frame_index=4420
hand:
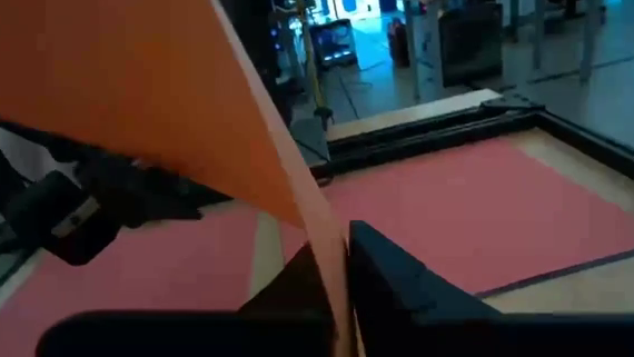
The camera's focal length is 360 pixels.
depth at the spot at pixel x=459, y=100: 618 mm
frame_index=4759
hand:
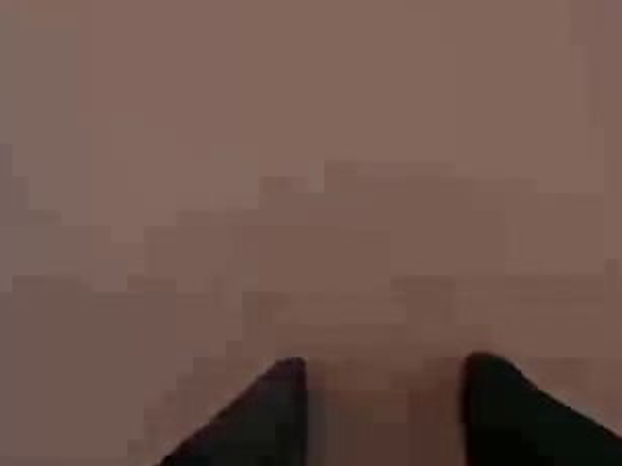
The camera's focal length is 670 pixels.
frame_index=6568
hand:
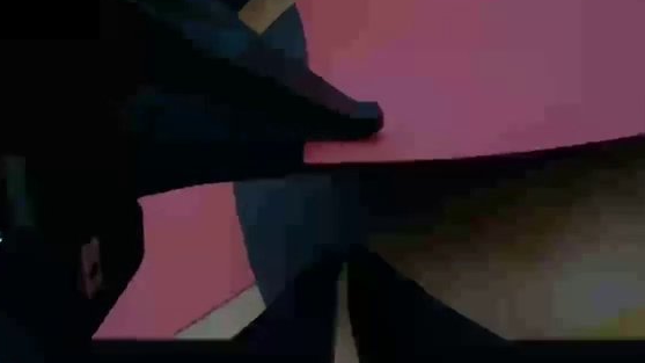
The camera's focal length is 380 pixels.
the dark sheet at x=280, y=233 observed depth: 193 mm
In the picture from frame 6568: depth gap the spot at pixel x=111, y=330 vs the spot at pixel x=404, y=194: 132 mm
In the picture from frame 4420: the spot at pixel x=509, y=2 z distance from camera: 3394 mm
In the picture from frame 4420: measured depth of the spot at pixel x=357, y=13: 3512 mm
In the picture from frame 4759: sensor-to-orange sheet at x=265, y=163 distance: 117 mm
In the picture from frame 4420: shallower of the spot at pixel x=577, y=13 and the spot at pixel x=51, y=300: The spot at pixel x=51, y=300
